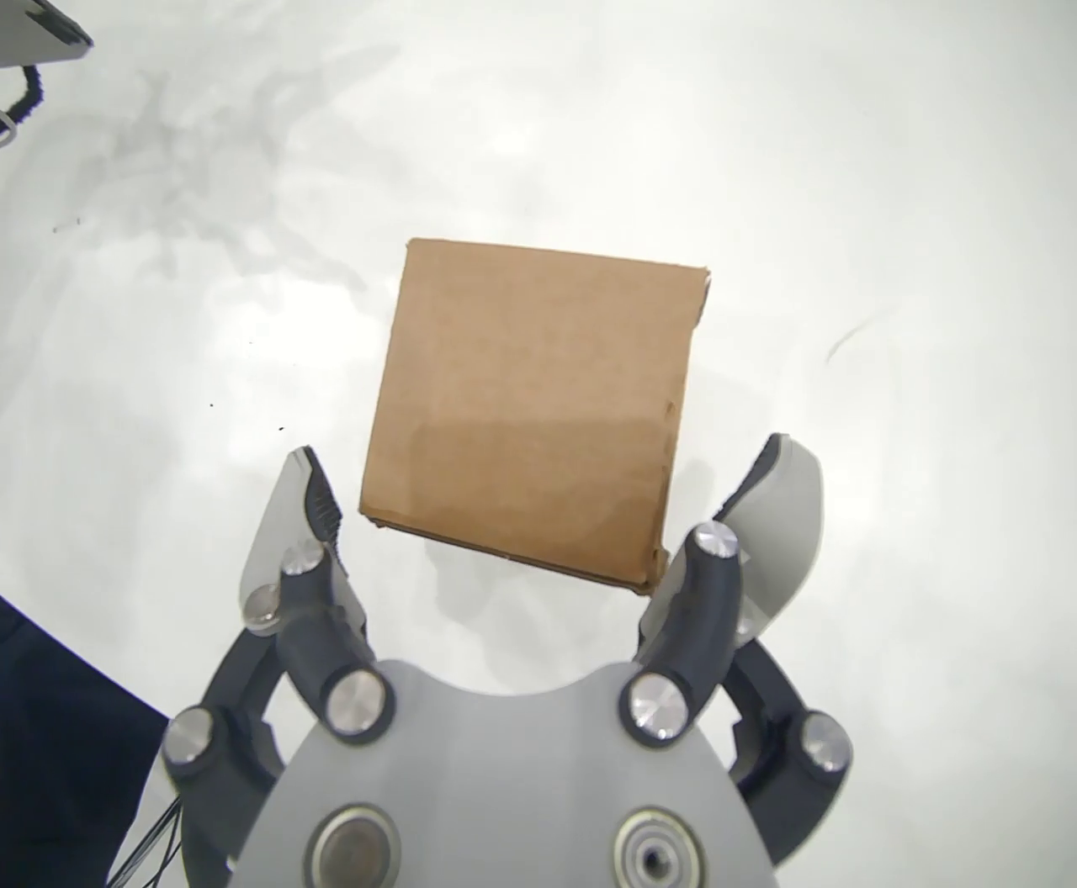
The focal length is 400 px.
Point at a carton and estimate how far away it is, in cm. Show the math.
Location: (532, 414)
Edges: (508, 558), (556, 251)
Apparent size = sqrt((556 - 508)^2 + (558 - 251)^2) = 311 px
Actual size ≈ 7.9 cm
Depth = focal length * actual size / apparent size = 400 * 7.9 / 311 = 10.2 cm
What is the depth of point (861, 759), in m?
0.16
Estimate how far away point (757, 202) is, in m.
0.17
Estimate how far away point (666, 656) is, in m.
0.06
